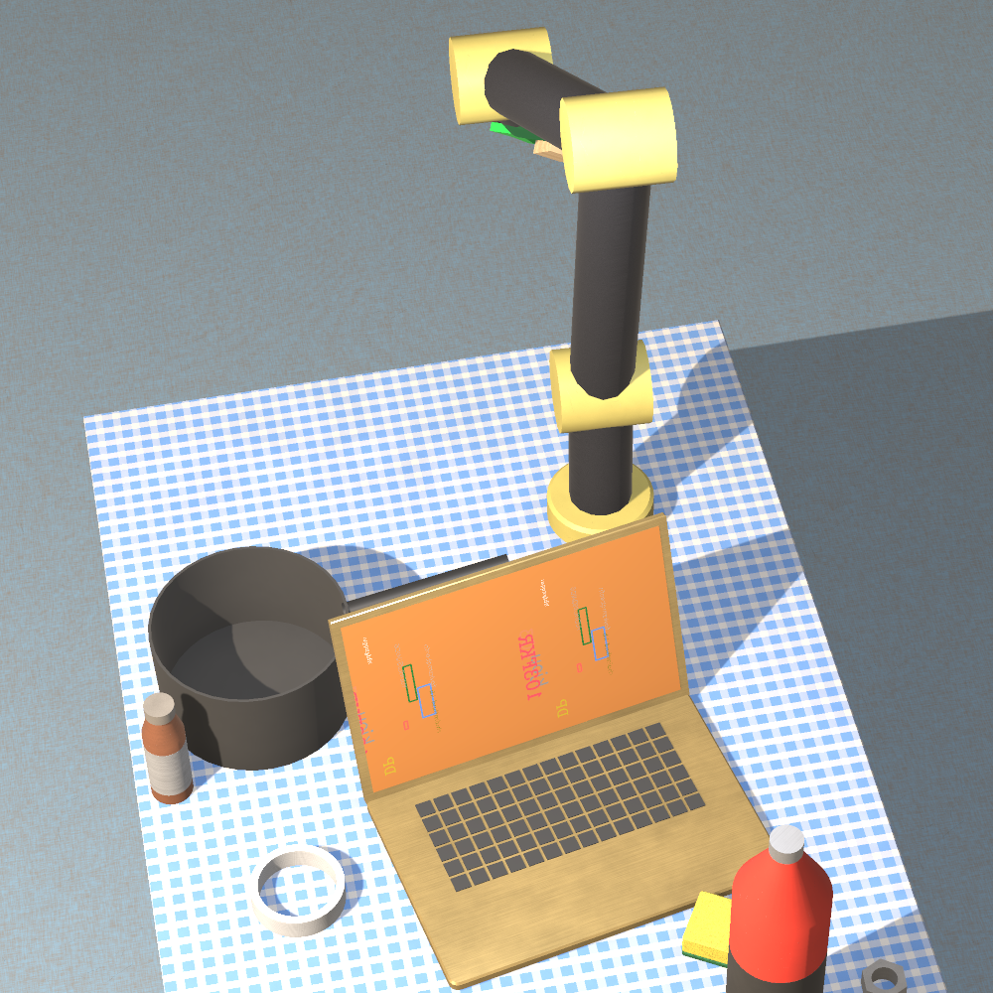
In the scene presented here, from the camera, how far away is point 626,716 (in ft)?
10.20

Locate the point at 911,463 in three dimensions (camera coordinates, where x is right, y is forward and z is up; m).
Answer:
(0.568, 4.236, 0.046)

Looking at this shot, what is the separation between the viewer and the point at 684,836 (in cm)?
301.0

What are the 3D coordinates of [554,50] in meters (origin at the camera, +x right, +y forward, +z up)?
(0.091, 4.832, 0.697)

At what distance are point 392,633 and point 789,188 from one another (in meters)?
1.83

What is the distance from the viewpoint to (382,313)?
4.45 metres

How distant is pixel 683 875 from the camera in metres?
2.98

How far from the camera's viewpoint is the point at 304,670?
124.69 inches

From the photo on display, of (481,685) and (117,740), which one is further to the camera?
(117,740)

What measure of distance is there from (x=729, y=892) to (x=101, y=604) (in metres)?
1.37

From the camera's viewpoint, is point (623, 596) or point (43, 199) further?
point (43, 199)

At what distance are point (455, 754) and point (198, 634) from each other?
0.32m

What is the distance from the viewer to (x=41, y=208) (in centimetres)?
461.5

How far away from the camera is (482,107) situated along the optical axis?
9.858 ft

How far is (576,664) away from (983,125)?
1.91m

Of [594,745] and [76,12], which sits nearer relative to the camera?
[594,745]

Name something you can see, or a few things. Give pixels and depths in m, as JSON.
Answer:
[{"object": "pot", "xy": [258, 652], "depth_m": 3.184}]

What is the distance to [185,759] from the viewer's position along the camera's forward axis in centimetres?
302.7
